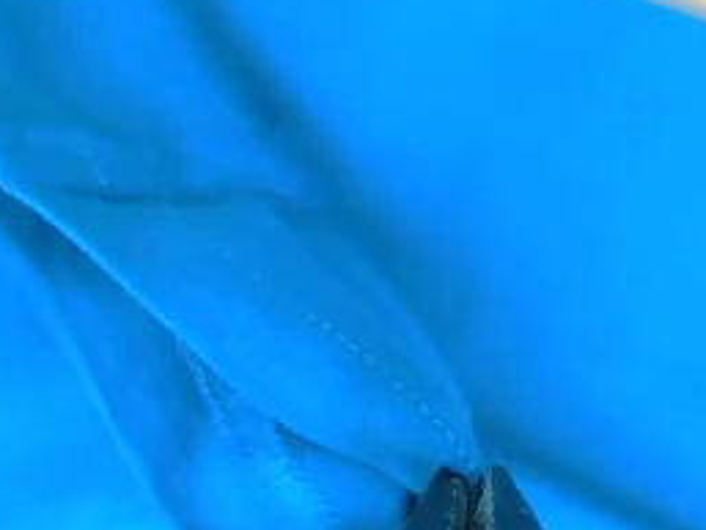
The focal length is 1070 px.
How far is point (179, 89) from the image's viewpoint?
0.618 feet

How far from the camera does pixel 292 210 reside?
0.630 ft

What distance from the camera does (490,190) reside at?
193mm

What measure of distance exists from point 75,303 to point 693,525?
0.124 meters

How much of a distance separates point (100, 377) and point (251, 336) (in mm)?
27

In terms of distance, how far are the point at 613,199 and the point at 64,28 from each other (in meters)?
0.099

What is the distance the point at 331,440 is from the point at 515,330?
40 mm

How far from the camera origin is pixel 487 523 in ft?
0.384

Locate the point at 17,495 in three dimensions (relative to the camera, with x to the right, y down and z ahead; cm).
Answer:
(-5.8, 4.0, 18.9)

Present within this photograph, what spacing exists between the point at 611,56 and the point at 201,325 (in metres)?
0.086

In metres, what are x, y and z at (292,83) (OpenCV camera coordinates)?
(-0.010, -0.031, 0.189)

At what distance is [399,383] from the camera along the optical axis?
191mm

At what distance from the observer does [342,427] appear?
18.8 cm

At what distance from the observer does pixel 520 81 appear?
0.190 m

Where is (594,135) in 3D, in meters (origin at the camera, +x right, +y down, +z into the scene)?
(0.044, -0.023, 0.193)

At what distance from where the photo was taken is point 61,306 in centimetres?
18.7

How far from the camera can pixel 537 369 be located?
198mm

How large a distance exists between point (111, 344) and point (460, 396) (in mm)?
62
